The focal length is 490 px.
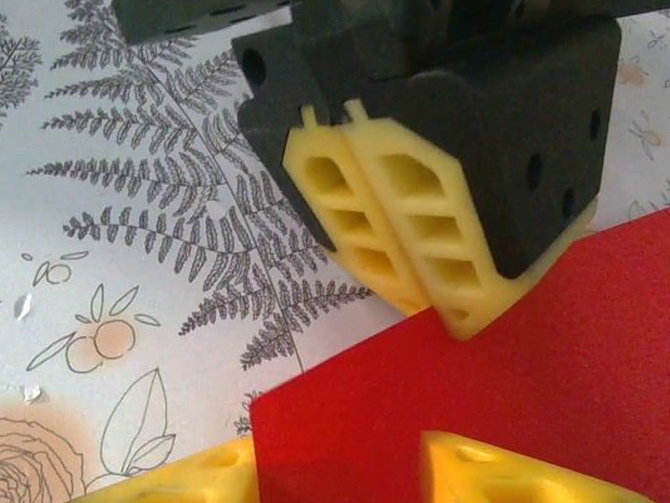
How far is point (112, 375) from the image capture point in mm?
124

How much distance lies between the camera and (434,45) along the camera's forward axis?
0.063 meters

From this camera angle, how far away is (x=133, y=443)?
117 mm

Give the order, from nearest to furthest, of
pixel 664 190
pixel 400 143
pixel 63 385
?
pixel 400 143
pixel 63 385
pixel 664 190

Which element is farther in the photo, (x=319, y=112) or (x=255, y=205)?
(x=255, y=205)

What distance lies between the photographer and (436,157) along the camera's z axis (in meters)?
0.071

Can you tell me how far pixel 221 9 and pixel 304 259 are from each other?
85mm

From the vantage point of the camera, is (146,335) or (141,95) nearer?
(146,335)

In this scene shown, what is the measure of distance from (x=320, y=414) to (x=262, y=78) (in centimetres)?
6.1

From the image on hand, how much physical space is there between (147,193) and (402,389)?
0.100 meters

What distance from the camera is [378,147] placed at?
76 millimetres

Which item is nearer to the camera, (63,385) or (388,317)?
(63,385)

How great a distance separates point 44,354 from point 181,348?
33mm

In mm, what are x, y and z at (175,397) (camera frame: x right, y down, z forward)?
(-41, 37, 125)

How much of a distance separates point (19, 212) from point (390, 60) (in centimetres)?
12.3

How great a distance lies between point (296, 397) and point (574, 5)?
0.281 ft

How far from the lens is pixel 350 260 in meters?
0.111

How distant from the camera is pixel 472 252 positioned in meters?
0.082

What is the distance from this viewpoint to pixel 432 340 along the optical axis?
4.12 inches

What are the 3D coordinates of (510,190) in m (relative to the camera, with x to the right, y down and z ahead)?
(0.025, -0.009, 0.070)

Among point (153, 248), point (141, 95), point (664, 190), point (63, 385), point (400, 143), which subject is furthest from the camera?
point (664, 190)

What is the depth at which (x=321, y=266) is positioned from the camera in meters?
0.152

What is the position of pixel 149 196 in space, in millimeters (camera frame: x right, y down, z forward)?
(-57, -17, 151)
